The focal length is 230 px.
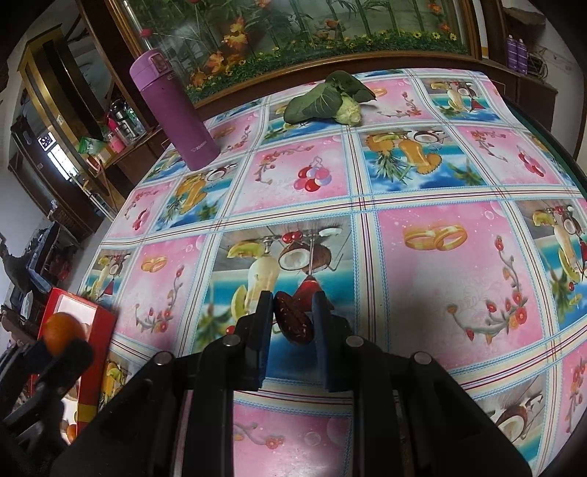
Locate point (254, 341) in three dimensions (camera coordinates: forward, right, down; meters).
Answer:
(0.081, -0.014, 0.038)

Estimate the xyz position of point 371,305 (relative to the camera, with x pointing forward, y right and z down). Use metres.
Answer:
(0.134, 0.052, 0.040)

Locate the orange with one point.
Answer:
(63, 330)

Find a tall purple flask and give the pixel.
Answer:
(172, 110)

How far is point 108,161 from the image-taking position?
1.309m

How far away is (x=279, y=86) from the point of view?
3.092 feet

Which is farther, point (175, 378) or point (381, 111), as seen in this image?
point (381, 111)

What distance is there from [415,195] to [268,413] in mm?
201

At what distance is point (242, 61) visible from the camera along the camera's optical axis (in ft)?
2.941

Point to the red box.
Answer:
[99,352]

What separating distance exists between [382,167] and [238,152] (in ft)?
0.751

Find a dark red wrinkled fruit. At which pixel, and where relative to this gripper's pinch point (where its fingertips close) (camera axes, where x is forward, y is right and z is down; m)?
(294, 323), offset (-0.011, 0.001, 0.008)

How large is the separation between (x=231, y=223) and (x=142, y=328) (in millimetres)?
148

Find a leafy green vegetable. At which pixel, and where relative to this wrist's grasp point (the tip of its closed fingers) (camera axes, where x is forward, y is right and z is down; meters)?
[330, 99], offset (0.132, 0.054, -0.231)

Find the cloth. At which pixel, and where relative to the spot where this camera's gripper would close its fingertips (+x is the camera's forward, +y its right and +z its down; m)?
(440, 257), offset (0.005, 0.105, -0.026)

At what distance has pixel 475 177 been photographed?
0.528 feet

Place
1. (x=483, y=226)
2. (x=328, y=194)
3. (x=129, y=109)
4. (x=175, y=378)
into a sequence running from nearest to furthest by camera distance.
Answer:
(x=175, y=378)
(x=483, y=226)
(x=328, y=194)
(x=129, y=109)

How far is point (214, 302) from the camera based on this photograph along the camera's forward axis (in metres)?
0.175

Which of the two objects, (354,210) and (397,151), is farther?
(397,151)

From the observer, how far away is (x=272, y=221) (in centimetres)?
21.0

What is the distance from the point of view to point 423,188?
0.174 metres

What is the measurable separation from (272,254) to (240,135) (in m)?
0.294

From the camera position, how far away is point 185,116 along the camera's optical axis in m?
0.283
